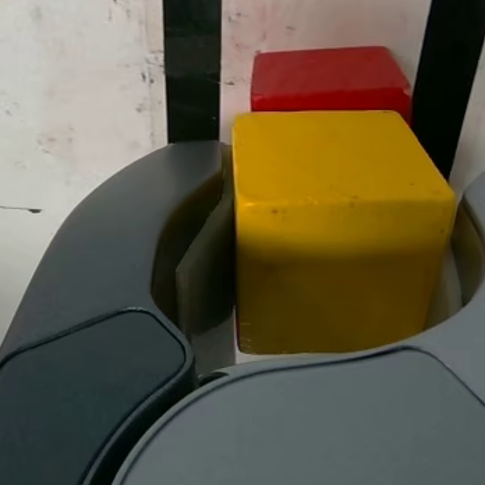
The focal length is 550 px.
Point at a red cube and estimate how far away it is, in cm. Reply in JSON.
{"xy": [358, 77], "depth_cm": 14.1}
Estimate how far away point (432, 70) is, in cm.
16.6
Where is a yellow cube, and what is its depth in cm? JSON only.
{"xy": [346, 208], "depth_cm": 9.2}
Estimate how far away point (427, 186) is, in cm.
9.4
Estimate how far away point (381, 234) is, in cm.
9.4
